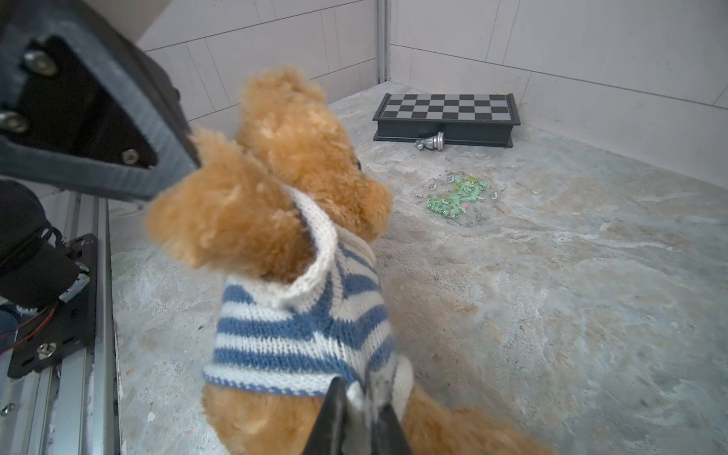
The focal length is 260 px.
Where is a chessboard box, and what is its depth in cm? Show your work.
Position in the image: (466, 131)
Endpoints: (372, 119), (519, 120)
Apparent span = sqrt((519 - 372)**2 + (120 - 119)**2) = 147 px
True span ~ 24.7 cm
Distance = focal length * true span / apparent span = 260 * 24.7 / 147 = 43.7 cm
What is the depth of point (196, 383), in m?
0.244
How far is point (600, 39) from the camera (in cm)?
38.9
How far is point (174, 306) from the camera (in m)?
0.304
